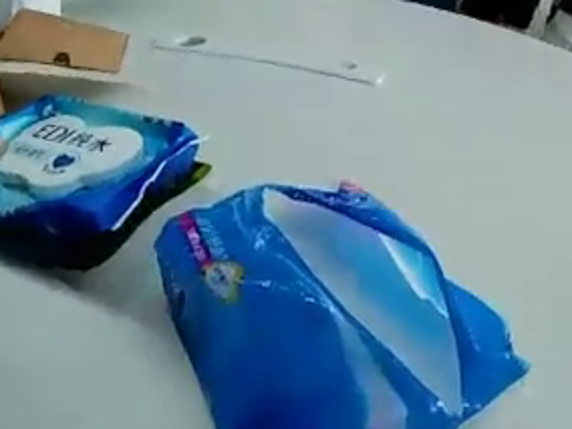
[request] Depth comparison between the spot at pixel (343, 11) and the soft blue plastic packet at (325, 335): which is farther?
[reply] spot at pixel (343, 11)
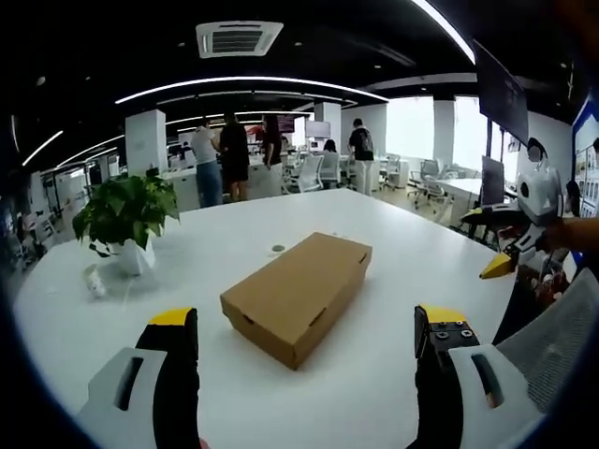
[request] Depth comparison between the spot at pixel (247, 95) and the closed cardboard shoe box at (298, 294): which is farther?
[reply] spot at pixel (247, 95)
